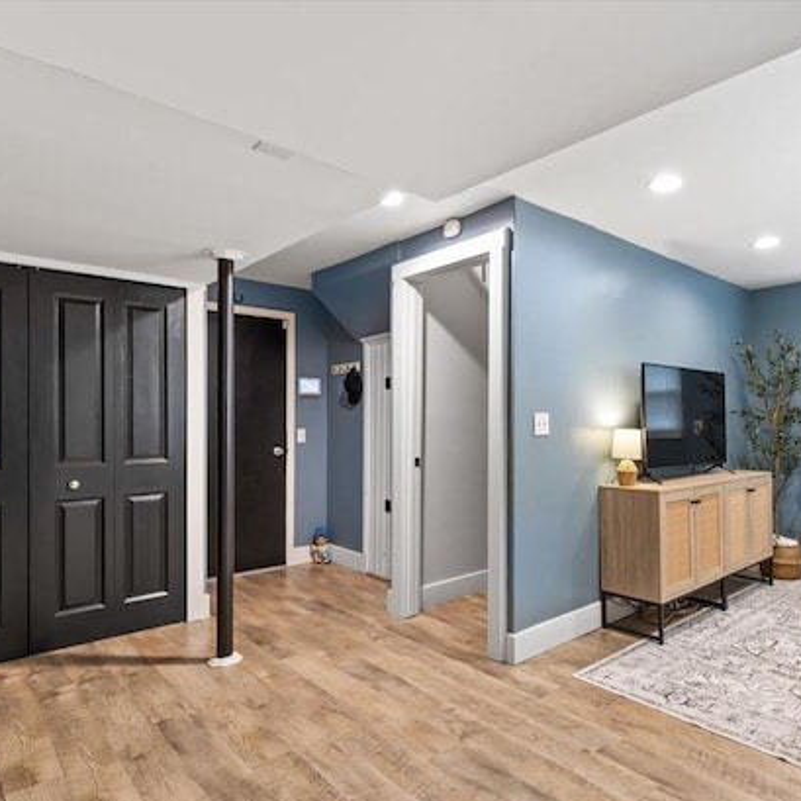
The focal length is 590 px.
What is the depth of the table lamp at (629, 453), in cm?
351.0
